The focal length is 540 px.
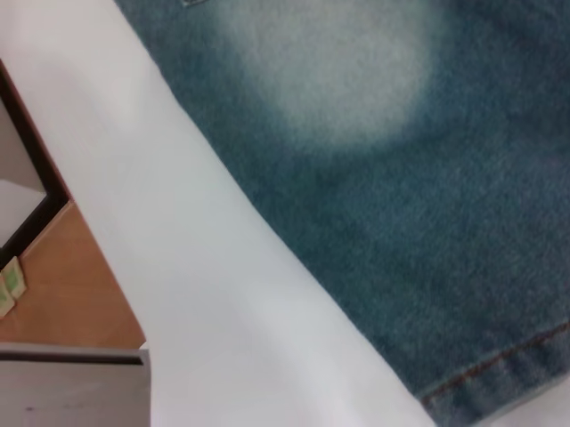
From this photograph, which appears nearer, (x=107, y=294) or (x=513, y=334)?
(x=513, y=334)

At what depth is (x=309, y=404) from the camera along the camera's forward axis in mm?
224

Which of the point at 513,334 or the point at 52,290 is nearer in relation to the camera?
the point at 513,334

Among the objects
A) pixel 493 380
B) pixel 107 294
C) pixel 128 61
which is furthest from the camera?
pixel 107 294

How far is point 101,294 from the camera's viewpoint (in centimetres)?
124.0

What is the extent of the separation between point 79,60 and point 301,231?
8.21 inches

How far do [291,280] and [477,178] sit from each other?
8.9cm

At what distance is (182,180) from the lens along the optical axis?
28.4 centimetres

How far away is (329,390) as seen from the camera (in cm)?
22.1

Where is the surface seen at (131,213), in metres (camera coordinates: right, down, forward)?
(-0.087, -0.001, 0.295)

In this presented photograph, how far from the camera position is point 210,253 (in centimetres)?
26.4

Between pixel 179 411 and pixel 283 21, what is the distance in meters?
0.20

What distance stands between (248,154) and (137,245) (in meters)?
0.08

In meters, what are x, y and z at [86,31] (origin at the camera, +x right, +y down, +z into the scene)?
(-0.133, -0.120, 0.355)

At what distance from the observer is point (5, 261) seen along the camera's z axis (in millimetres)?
1416

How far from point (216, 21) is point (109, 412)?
43.0 centimetres

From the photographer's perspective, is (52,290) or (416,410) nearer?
(416,410)

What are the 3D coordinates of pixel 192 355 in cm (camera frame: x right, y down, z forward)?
(-4.6, 6.6, 25.5)

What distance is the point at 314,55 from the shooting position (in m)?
0.26

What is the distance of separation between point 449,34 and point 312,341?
0.14 metres

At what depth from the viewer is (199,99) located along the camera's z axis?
0.29 meters

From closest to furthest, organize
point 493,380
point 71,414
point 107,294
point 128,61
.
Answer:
point 493,380
point 128,61
point 71,414
point 107,294

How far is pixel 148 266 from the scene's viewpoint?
28.0cm
